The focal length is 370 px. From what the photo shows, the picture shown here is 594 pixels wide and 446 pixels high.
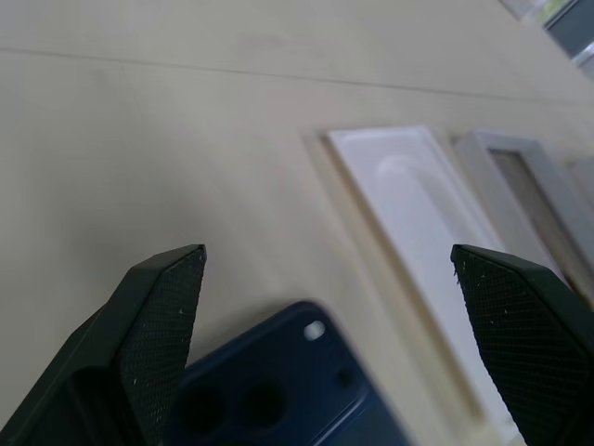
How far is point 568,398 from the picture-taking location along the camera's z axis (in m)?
0.06

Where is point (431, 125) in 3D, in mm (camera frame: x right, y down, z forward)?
(102, -76, 278)

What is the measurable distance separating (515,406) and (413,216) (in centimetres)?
15.3

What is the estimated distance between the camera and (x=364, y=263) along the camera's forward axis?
0.19m

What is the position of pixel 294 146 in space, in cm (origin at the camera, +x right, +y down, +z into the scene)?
(-0.2, -4.4, 20.5)

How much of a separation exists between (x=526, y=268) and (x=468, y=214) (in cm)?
18.2

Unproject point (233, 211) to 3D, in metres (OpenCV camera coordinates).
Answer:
(-0.029, -0.006, 0.166)

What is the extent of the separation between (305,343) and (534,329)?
9.1 cm

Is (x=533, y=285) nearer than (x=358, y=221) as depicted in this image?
Yes

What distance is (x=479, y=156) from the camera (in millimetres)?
268

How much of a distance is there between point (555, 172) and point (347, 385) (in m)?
0.29

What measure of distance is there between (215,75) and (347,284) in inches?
5.40

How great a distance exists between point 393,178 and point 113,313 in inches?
7.62

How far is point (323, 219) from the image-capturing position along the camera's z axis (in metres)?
0.19

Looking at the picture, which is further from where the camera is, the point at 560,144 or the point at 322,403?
the point at 560,144

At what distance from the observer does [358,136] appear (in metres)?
0.23

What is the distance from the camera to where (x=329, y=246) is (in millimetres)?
182

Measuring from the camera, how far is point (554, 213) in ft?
0.96

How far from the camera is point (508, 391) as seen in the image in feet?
0.25

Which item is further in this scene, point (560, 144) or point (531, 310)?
point (560, 144)

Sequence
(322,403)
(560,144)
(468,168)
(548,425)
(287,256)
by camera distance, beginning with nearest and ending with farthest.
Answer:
(548,425), (322,403), (287,256), (468,168), (560,144)

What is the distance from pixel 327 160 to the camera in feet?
0.69

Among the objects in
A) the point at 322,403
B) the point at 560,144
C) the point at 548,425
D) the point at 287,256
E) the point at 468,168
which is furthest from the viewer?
the point at 560,144
